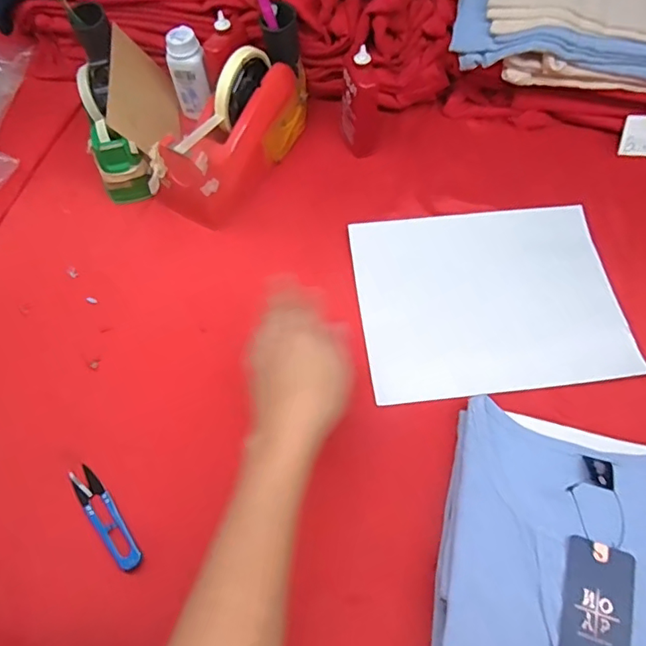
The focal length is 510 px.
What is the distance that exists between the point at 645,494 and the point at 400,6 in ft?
1.69

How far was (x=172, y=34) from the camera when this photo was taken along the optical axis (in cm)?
56.6

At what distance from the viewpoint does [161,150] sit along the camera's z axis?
51.1 centimetres

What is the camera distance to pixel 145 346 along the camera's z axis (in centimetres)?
50.3

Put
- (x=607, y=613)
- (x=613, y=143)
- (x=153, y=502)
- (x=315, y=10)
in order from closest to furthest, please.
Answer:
(x=607, y=613)
(x=153, y=502)
(x=315, y=10)
(x=613, y=143)

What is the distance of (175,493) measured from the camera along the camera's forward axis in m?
0.44

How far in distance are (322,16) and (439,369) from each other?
397 millimetres

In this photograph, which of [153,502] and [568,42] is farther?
[568,42]

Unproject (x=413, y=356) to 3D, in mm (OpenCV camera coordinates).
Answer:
(89, 34, 507)

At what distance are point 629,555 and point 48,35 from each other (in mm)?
880

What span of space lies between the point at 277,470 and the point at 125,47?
51.6cm

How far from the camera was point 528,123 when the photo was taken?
0.61 meters

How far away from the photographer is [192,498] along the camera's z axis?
442mm

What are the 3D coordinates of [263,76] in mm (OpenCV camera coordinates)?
(-65, -263, 554)

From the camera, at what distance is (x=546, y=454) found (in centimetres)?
43.1

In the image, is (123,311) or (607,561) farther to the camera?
(123,311)

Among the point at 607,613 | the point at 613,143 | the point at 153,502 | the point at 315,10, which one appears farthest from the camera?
the point at 613,143

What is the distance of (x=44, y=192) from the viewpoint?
0.59 metres

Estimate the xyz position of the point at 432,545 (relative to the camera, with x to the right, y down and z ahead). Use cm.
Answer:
(9.2, 18.8, 42.5)

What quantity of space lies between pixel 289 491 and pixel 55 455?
0.807 ft

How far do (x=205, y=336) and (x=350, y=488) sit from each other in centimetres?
20.5

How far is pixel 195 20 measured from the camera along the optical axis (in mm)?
627

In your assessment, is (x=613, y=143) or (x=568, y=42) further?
(x=613, y=143)
